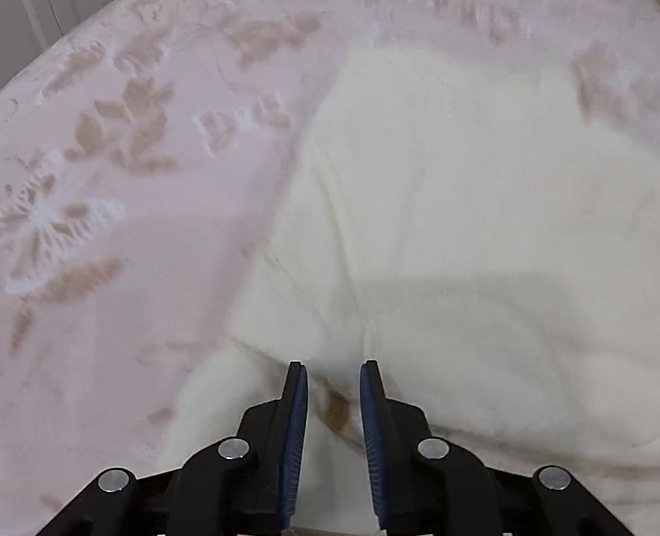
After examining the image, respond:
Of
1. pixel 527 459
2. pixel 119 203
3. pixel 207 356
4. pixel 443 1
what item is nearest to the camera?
pixel 527 459

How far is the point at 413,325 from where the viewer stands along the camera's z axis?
0.163 meters

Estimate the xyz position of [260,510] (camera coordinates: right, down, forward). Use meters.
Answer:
(-0.013, 0.045, 0.064)

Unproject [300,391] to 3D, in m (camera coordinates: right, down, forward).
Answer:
(-0.008, 0.034, 0.105)

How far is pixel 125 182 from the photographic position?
0.740ft

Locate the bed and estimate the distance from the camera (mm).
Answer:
[72, 236], 204 mm

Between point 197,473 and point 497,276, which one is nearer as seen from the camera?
point 197,473

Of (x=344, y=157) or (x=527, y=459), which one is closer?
(x=527, y=459)

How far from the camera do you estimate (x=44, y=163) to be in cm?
23.7

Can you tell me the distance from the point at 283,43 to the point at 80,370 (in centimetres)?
30.3

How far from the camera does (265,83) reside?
0.912 ft

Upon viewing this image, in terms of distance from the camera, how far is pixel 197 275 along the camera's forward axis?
193mm

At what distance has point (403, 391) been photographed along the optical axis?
14.9 centimetres

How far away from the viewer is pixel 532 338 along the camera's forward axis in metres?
0.164

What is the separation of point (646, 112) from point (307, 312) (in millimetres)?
401

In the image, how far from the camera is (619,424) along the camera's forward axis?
0.447 ft

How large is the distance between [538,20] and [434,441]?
1.728 ft

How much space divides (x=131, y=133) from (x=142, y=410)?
0.195 meters
